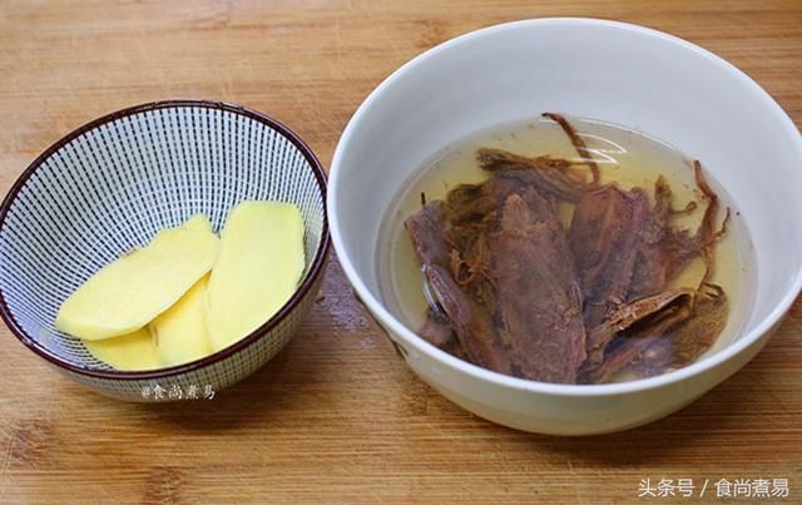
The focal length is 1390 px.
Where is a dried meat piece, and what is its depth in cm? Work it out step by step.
Location: (538, 292)
Edges: (515, 194), (558, 380)
Apparent size = √((558 - 515)² + (380 - 194)²) = 191 px
Physical size ≈ 6.2 cm
Depth = focal length · physical size / apparent size = 1390 · 6.2 / 191 = 45.1 cm
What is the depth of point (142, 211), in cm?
52.2
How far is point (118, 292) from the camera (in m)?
0.480
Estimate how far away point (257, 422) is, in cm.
45.3
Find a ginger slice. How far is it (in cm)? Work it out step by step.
Location: (140, 283)
Edges: (65, 332), (214, 234)
Apparent size = √((214 - 65)² + (332 - 234)²) = 178 px
Physical size ≈ 6.2 cm
Depth = focal length · physical size / apparent size = 1390 · 6.2 / 178 = 48.4 cm
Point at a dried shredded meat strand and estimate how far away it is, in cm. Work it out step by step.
Location: (534, 173)
Edges: (476, 152), (585, 191)
Apparent size = √((585 - 476)² + (191 - 152)²) = 116 px
Physical size ≈ 4.1 cm
Depth = focal length · physical size / apparent size = 1390 · 4.1 / 116 = 49.1 cm
